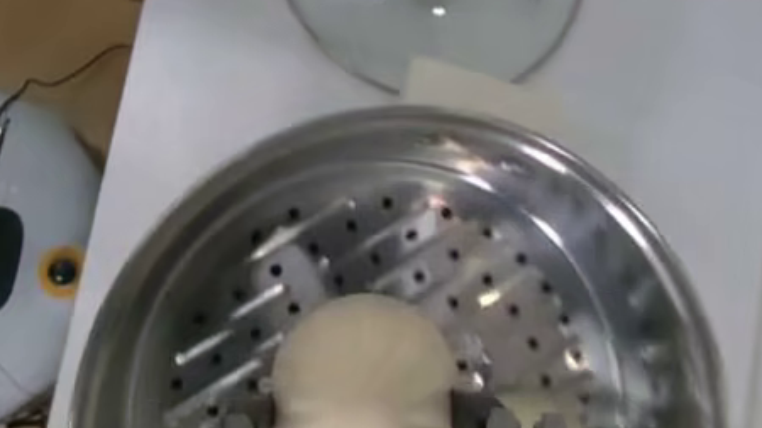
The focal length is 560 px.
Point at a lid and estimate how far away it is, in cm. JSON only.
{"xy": [483, 32], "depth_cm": 49.3}
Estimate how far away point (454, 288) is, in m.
0.326
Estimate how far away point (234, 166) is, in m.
0.239
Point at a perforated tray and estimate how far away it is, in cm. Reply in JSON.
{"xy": [363, 244], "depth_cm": 32.0}
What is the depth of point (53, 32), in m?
1.220
